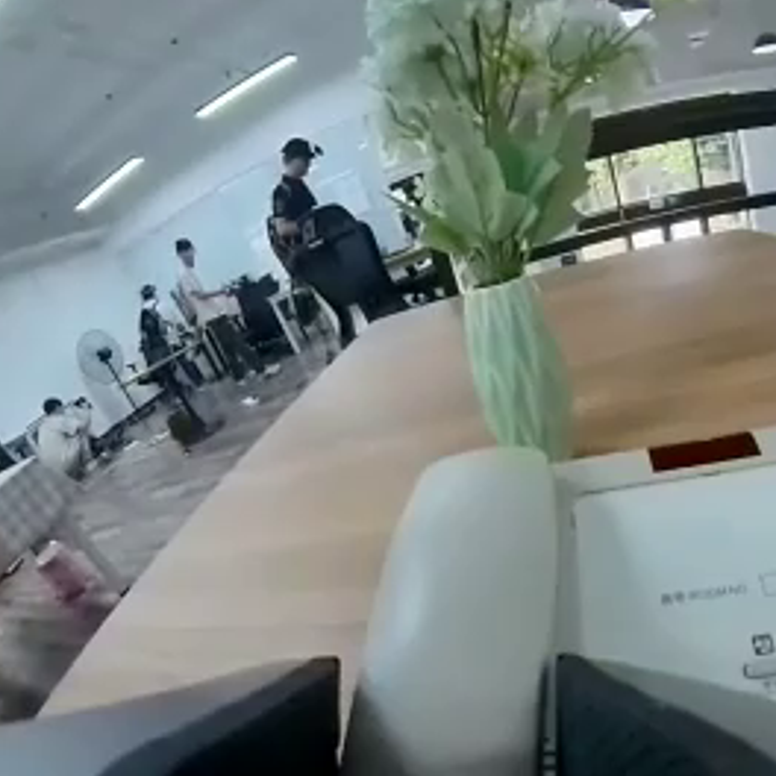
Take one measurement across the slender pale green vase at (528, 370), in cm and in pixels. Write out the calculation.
Physical span: about 5.1 cm
Edges: (473, 384), (561, 362)
Span in pixels = sqrt((561 - 473)^2 + (384 - 362)^2) = 91 px
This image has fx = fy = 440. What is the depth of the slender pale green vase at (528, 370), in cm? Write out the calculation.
Depth = focal length * physical span / span in pixels = 440 * 5.1 / 91 = 24.7 cm
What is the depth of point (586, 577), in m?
0.13
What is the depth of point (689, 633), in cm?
10.8
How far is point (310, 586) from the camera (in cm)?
26.7
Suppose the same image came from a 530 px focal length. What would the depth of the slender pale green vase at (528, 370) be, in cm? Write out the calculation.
Depth = focal length * physical span / span in pixels = 530 * 5.1 / 91 = 29.7 cm
